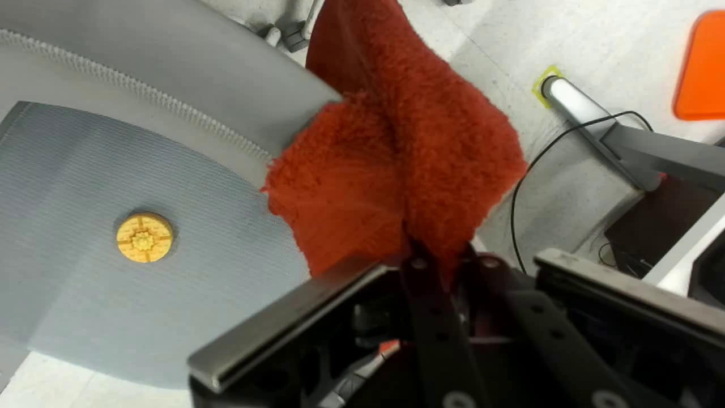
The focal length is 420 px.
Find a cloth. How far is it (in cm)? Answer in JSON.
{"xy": [393, 191], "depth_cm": 15.9}
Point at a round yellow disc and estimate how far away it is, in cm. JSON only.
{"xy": [144, 236], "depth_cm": 59.9}
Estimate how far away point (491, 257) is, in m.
0.136
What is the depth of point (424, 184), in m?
0.144
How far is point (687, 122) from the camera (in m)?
1.207
